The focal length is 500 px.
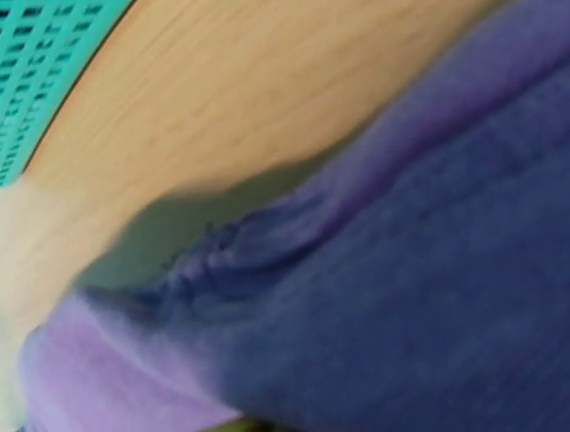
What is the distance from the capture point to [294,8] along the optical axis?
0.121 m

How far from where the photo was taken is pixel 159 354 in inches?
5.61

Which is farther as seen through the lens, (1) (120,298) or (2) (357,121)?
(1) (120,298)

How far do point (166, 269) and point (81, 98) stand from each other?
104 millimetres

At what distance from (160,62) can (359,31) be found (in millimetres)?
85

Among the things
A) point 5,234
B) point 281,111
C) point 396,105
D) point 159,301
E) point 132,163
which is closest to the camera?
point 396,105

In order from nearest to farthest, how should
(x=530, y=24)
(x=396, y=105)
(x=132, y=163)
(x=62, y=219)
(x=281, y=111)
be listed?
1. (x=530, y=24)
2. (x=396, y=105)
3. (x=281, y=111)
4. (x=132, y=163)
5. (x=62, y=219)

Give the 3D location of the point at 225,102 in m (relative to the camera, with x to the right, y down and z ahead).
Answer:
(-0.018, -0.032, 0.141)

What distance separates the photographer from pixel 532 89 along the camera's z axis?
0.077m

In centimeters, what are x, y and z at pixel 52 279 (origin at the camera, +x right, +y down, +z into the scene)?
(-13.5, 3.8, 26.0)

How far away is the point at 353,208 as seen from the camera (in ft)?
0.347

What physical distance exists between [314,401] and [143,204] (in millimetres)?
106

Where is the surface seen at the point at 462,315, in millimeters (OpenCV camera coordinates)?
(31, 18, 84)

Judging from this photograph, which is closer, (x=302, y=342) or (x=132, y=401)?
(x=302, y=342)

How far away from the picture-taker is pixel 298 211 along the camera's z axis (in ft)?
0.389

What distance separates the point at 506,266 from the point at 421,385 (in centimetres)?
2.7

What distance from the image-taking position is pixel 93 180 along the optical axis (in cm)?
20.7

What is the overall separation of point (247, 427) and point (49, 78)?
0.587 ft

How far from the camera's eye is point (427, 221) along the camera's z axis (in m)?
0.091

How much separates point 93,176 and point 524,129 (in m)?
0.181

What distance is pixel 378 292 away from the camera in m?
0.095

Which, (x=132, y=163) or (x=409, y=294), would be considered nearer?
(x=409, y=294)

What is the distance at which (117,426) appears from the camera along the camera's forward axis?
20.7 centimetres
